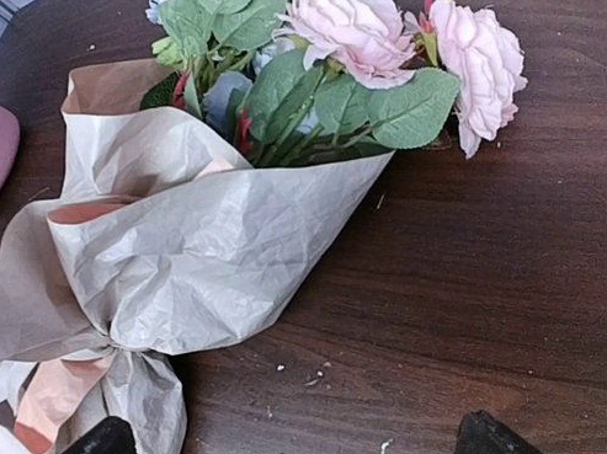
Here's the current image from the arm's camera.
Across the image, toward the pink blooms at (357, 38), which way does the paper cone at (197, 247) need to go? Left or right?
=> Right
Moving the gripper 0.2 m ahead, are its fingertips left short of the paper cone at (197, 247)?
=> No
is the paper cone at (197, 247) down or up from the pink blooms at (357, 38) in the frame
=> Down
